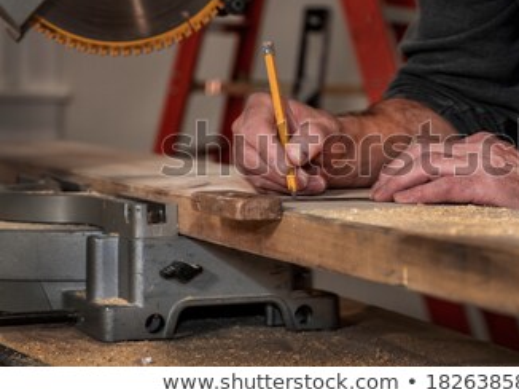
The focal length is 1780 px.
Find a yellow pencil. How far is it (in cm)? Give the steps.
Pixel: (279, 109)
Opposite edges: (266, 42), (293, 195)
Apparent span = √((293 − 266)² + (195 − 42)²) = 155 px
Physical span ≈ 16.5 cm
Distance from the camera = focal length × physical span ÷ apparent span = 1780 × 16.5 ÷ 155 = 189.5 cm
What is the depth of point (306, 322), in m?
1.941
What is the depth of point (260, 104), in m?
2.026
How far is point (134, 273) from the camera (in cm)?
184.9
